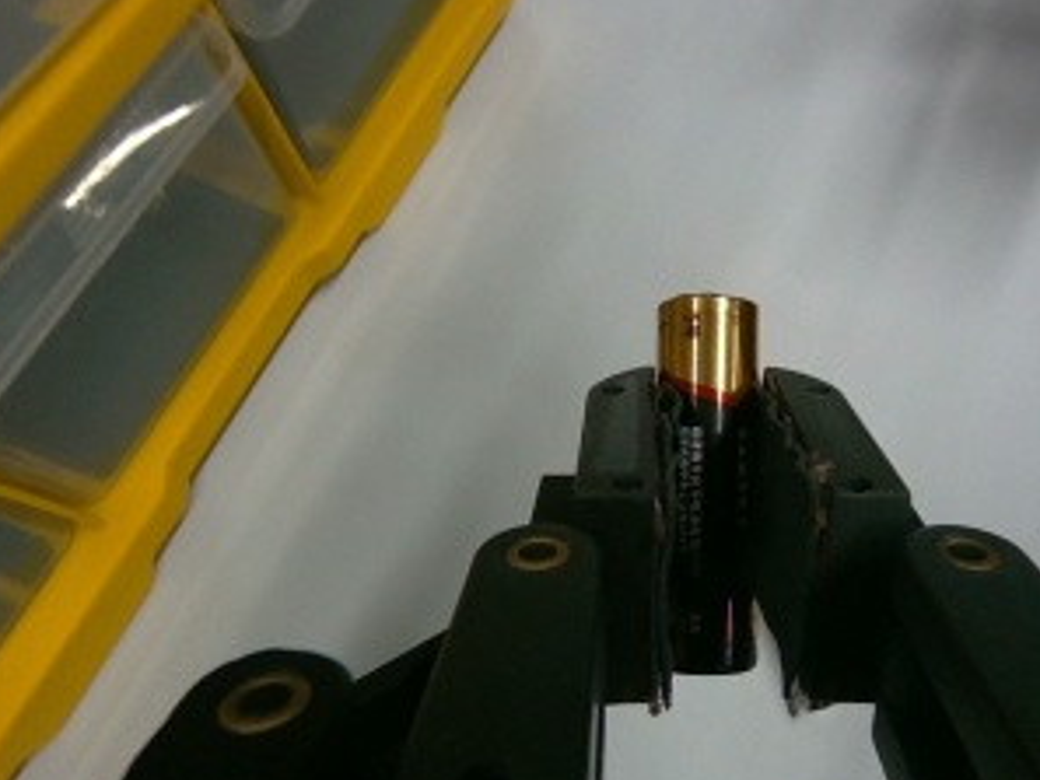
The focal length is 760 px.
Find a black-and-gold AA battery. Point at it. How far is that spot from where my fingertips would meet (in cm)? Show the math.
Where the fingertips would meet: at (701, 460), depth ~ 11.4 cm
Black-and-gold AA battery: at (705, 323), depth ~ 9.1 cm
Forward = object depth - fingertip depth = 9.1 - 11.4 = -2.3 cm
Right of the fingertips ~ -0.1 cm
Down from the fingertips ~ -1.8 cm
Total distance = sqrt(forward**2 + right**2 + down**2) = sqrt((-2.3)**2 + (-0.1)**2 + (-1.8)**2) = 2.9 cm
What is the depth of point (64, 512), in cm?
20.5
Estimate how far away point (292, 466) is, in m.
0.251
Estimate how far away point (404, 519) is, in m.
0.247
